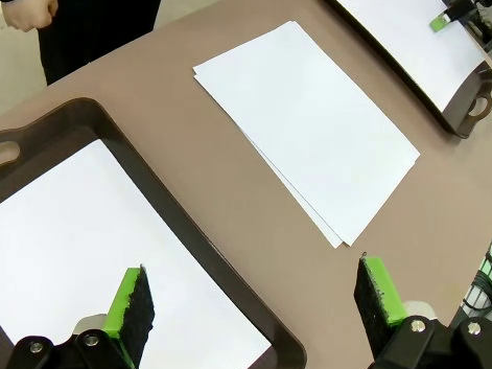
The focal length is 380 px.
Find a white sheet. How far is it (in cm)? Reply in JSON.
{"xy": [307, 117], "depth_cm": 51.0}
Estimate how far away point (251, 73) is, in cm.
51.3
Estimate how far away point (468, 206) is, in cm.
54.1
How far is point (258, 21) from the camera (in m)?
0.56
